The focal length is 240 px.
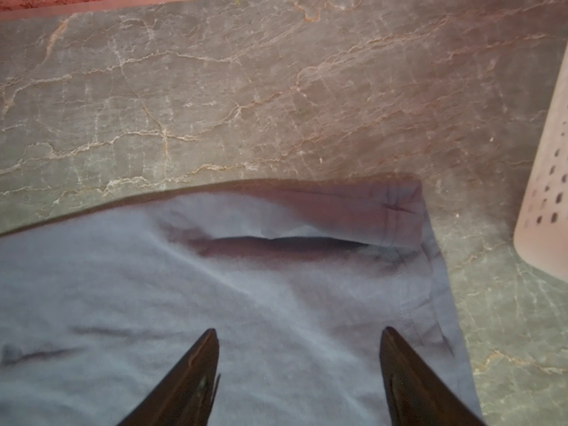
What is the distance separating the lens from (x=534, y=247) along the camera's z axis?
0.460ft

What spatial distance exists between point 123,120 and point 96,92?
0.135 ft

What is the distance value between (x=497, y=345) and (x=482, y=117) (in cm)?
15.8

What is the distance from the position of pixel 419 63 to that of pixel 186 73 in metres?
0.202

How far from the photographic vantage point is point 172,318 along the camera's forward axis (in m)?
0.197

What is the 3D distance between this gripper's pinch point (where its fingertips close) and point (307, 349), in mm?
97

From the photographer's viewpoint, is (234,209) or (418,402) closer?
(418,402)

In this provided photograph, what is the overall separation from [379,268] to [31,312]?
29.2 cm

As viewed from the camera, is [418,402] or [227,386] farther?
[227,386]

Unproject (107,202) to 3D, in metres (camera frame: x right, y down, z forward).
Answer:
(-0.154, -0.009, 0.217)

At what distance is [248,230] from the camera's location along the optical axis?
0.196 meters

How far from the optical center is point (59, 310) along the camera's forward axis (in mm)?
212

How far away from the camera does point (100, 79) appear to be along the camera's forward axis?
232mm

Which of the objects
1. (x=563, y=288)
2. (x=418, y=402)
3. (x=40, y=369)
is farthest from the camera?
(x=40, y=369)

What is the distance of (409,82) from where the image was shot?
18.9cm

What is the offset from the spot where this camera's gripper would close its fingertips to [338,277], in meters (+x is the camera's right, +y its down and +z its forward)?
(0.038, -0.002, 0.086)

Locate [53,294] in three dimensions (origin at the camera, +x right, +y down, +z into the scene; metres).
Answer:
(-0.195, 0.065, 0.215)

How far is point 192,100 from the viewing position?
216 millimetres

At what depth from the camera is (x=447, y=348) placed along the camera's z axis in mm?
166

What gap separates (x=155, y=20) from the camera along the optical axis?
230mm

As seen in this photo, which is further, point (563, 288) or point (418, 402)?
point (563, 288)

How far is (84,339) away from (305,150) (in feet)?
0.763

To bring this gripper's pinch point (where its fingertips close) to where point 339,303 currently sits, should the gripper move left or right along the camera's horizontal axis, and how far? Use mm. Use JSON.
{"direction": "right", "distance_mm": 38}

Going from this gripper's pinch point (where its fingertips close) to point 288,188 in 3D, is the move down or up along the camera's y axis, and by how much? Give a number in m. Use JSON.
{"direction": "up", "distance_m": 0.067}

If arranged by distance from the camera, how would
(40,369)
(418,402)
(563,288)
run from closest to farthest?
(418,402), (563,288), (40,369)

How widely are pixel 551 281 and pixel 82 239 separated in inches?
14.55

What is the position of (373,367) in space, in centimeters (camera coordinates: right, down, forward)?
(6.6, 10.4, 17.2)
